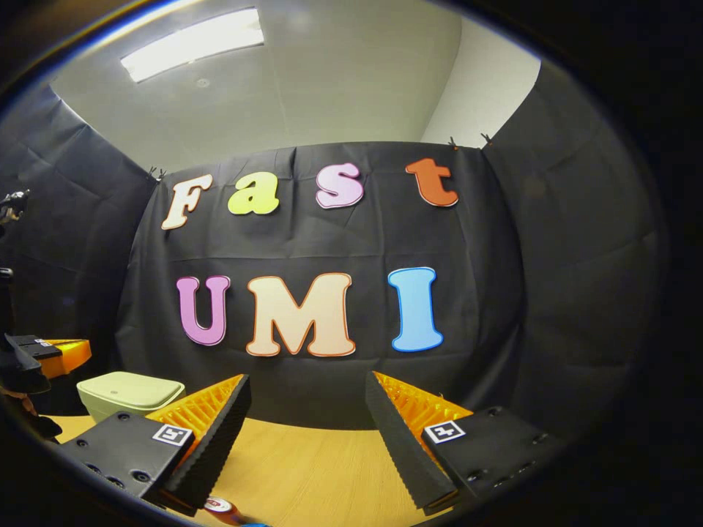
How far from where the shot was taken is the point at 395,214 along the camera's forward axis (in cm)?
85.7

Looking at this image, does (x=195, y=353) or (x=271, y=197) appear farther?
(x=271, y=197)

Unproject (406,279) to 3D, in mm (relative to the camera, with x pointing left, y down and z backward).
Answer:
(-181, 57, -755)

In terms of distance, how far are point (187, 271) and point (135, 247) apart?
1.661 feet

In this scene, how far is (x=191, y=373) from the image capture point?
66.3 cm

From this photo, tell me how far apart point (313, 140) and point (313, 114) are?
0.445 m

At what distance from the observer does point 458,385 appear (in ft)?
2.035

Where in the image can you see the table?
[309, 468]

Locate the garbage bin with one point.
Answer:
(130, 391)

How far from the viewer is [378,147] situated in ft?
3.346

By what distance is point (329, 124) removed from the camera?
217.3 centimetres

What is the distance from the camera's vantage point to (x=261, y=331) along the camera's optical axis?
0.713 meters

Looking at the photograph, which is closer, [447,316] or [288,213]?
[447,316]

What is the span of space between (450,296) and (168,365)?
3.769 feet

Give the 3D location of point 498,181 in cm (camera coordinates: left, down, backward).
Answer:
(-71.6, -43.4, -88.9)

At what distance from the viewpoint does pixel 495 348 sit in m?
0.652

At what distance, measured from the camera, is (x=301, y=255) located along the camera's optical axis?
81.1 cm

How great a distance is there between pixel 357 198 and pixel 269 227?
0.372m
